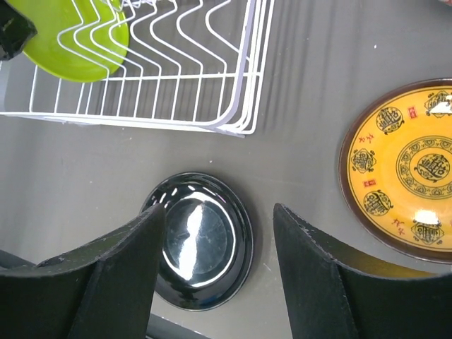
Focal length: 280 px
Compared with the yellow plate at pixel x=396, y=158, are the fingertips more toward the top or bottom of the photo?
The fingertips are closer to the bottom edge than the yellow plate at pixel x=396, y=158.

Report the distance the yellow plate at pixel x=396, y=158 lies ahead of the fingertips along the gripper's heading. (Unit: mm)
Roughly 87 mm ahead of the tips.

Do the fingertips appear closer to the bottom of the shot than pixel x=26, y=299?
No.

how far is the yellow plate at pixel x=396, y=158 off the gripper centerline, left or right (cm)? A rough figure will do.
Something like 16 cm right.

